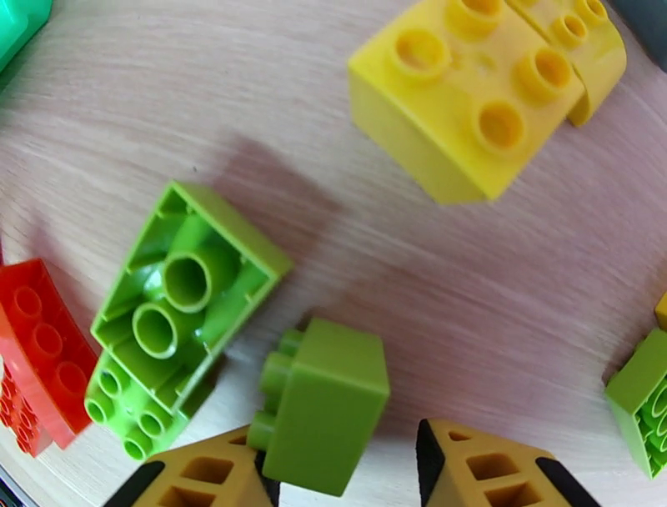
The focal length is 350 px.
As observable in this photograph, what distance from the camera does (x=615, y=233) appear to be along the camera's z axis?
8.5 cm

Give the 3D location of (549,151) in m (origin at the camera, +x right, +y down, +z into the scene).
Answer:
(0.059, -0.032, 0.083)

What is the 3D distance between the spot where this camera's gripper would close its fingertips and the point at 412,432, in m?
0.020

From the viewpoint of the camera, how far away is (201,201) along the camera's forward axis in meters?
0.070

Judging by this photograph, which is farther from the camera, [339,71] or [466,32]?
[339,71]

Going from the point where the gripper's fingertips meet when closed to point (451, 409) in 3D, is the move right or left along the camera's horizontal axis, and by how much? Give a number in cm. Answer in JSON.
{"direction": "right", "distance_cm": 3.0}

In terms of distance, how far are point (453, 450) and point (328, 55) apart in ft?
0.341

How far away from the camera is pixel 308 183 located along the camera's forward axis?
8.8 cm

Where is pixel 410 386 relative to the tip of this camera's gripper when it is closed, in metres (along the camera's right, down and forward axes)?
(0.017, -0.014, 0.005)

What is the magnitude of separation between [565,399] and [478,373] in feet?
0.129

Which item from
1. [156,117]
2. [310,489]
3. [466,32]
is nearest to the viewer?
[466,32]

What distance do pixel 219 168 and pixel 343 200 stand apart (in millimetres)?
35

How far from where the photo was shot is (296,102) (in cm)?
8.4

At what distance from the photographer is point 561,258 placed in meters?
0.088

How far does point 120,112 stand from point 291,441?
106mm

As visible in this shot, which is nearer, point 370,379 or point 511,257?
point 370,379

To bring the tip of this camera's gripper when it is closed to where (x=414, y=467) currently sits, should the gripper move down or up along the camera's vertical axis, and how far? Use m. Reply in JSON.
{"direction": "down", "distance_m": 0.018}

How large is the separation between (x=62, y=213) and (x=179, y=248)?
2.53 inches

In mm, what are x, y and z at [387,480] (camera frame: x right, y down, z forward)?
(14, 73, 100)

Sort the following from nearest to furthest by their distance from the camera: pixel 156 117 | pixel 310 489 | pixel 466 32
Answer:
1. pixel 466 32
2. pixel 310 489
3. pixel 156 117

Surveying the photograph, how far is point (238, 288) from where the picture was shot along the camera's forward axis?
0.078 metres

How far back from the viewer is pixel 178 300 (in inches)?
2.79

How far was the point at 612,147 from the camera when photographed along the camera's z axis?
8.1cm

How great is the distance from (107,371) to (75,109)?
0.300ft

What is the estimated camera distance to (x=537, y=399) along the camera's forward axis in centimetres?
9.4

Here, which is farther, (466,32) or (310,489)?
(310,489)

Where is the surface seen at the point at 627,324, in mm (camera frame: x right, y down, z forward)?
(100, 22, 90)
